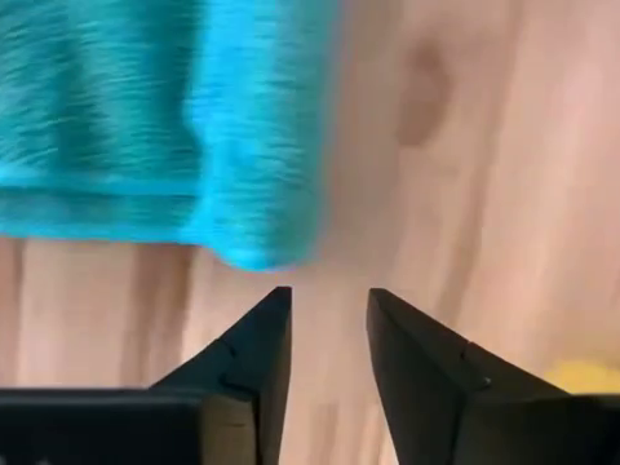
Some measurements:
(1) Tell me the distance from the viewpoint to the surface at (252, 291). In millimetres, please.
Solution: approximately 125 mm
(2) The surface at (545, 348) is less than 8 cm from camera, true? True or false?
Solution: false
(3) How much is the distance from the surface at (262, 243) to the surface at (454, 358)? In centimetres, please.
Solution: approximately 6.0 cm
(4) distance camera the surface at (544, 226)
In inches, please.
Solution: approximately 6.2 in
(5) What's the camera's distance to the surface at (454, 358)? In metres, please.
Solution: approximately 0.069 m
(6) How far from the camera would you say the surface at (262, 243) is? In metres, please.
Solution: approximately 0.113 m
